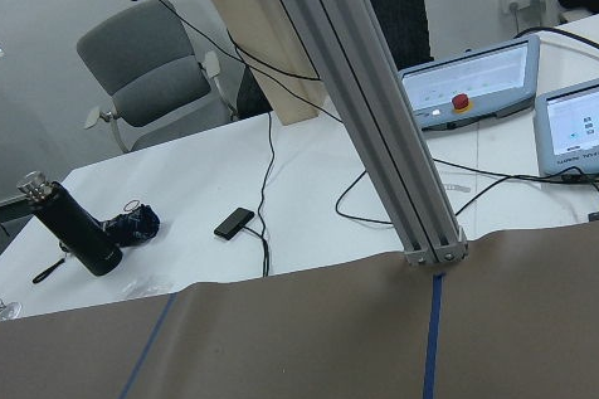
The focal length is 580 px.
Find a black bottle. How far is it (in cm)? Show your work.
Position in the image: (54, 207)
Endpoints: (25, 178), (114, 267)
Size in pixels = √((114 − 25)² + (267 − 178)²) = 126 px
True size ≈ 23.1 cm
Depth = focal length × true size / size in pixels = 580 × 23.1 / 126 = 106.3 cm
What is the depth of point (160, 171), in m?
1.427
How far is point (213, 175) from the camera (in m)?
1.298
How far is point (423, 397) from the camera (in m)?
0.548
